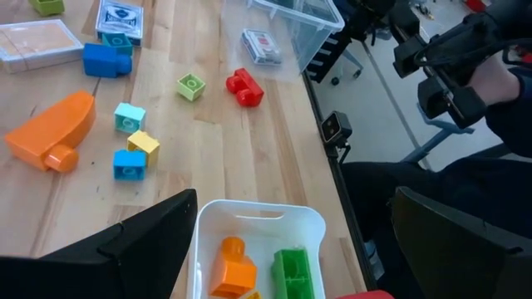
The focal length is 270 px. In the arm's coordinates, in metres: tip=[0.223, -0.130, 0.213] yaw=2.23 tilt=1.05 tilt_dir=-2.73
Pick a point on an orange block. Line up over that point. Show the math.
Orange block: at (231, 266)
Spot straight below the gripper: (191, 292)
Offset right in the image ~ 0.022 m
Offset up in the image ~ 0.013 m
Image right, in the arm's axes = (cos(yaw), sin(yaw)) = (cos(2.23), sin(2.23)) = (-0.612, 0.790)
Image up, in the arm's axes = (-sin(yaw), cos(yaw)) = (-0.790, -0.612)
Move = offset right * image right + offset up * image up = 0.022 * (-0.612, 0.790) + 0.013 * (-0.790, -0.612) = (-0.024, 0.009) m
Target = tip + move = (0.223, -0.130) + (-0.024, 0.009) = (0.199, -0.121) m
Length of the move = sqrt((-0.024)**2 + 0.009**2) = 0.026 m
Lined up to begin with (within 0.02 m)? 0.026 >= 0.02, so no
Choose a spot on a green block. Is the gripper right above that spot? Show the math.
Green block: at (293, 272)
Spot straight below the gripper: (191, 292)
Offset right in the image ~ 0.100 m
Offset up in the image ~ 0.021 m
Image right, in the arm's axes = (cos(yaw), sin(yaw)) = (cos(2.23), sin(2.23)) = (-0.612, 0.790)
Image up, in the arm's axes = (-sin(yaw), cos(yaw)) = (-0.790, -0.612)
Move = offset right * image right + offset up * image up = 0.100 * (-0.612, 0.790) + 0.021 * (-0.790, -0.612) = (-0.078, 0.066) m
Target = tip + move = (0.223, -0.130) + (-0.078, 0.066) = (0.145, -0.064) m
Length of the move = sqrt((-0.078)**2 + 0.066**2) = 0.102 m
Lined up (within 0.02 m)? 0.102 >= 0.02, so no
